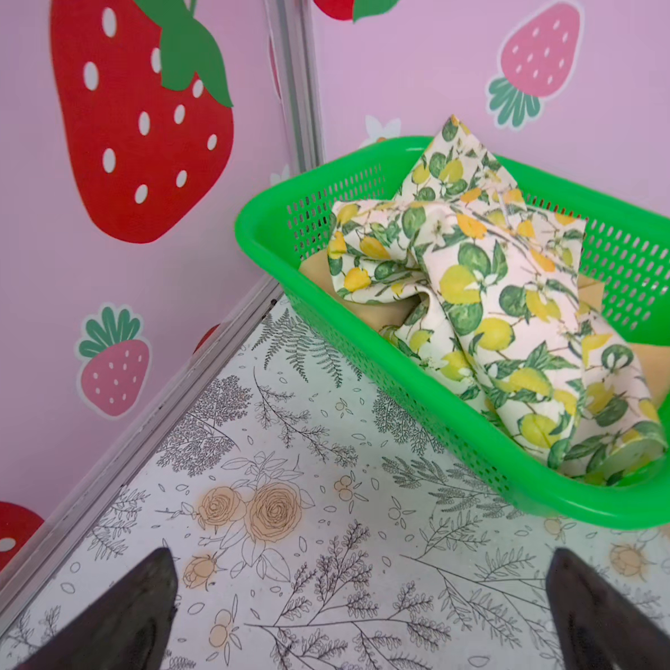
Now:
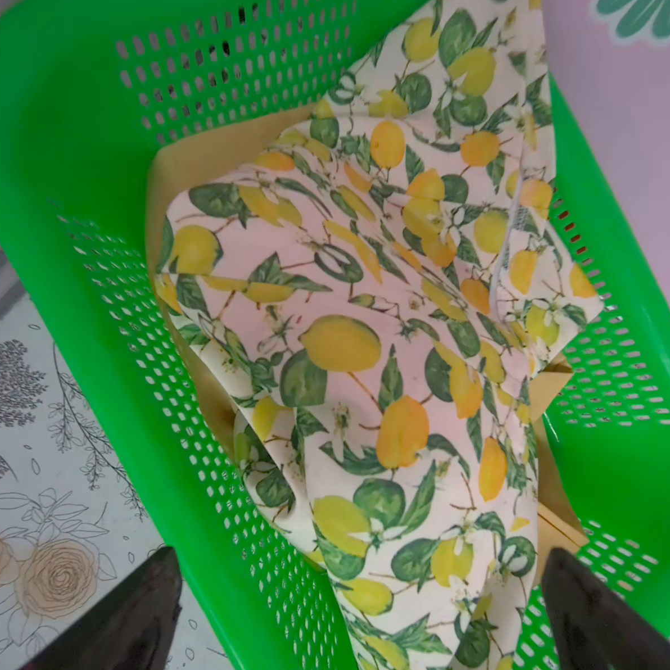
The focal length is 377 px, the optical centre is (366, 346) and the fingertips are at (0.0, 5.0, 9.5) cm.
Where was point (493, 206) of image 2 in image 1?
[490, 210]
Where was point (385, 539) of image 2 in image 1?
[487, 284]
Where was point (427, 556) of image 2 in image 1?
[522, 301]
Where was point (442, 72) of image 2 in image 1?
[436, 180]
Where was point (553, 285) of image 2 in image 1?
[549, 229]
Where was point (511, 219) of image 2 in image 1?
[504, 211]
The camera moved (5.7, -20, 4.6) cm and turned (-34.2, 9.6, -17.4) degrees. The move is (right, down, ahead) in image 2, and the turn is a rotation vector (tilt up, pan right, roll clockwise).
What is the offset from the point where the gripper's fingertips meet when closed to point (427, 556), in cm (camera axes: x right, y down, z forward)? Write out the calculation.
Match in image 1: (522, 301)
Lens distortion: small
Without the rotation = (522, 301) rotated by (34.2, -9.6, 17.4) degrees = (526, 93)
Shift in y = 93 - 556 = -463 px
Pixels from centre = 93 - 346 = -253 px
Depth = (focal length * move down - pixels from centre * move ahead) / shift = (377 * (-20) - (-253) * 4.6) / (-463) = (-7540 - (-1163.8)) / (-463) = -6376.2 / (-463) = 13.8 cm
Right of the camera ~ 2.2 cm
Down from the camera ~ 7.2 cm
From the fingertips = (right, down, depth) - fingertips = (2.2, 7.2, 13.8) - (0.0, 5.0, 9.5) = (2.2, 2.2, 4.3) cm
Between the fingers? no
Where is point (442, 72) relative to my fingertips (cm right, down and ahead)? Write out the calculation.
Match in image 1: (436, 180)
Lens distortion: small
Without the rotation = (436, 180) rotated by (34.2, -9.6, 17.4) degrees = (517, -180)
Shift in y = -180 - 72 = -252 px
Pixels from centre = -180 - 346 = -526 px
Depth = (focal length * move down - pixels from centre * move ahead) / shift = (377 * (-20) - (-526) * 4.6) / (-252) = (-7540 - (-2419.6)) / (-252) = -5120.4 / (-252) = 20.3 cm
Right of the camera ~ 4.1 cm
Down from the camera ~ -13.9 cm
From the fingertips = (right, down, depth) - fingertips = (4.1, -13.9, 20.3) - (0.0, 5.0, 9.5) = (4.1, -18.9, 10.8) cm
Between the fingers? no
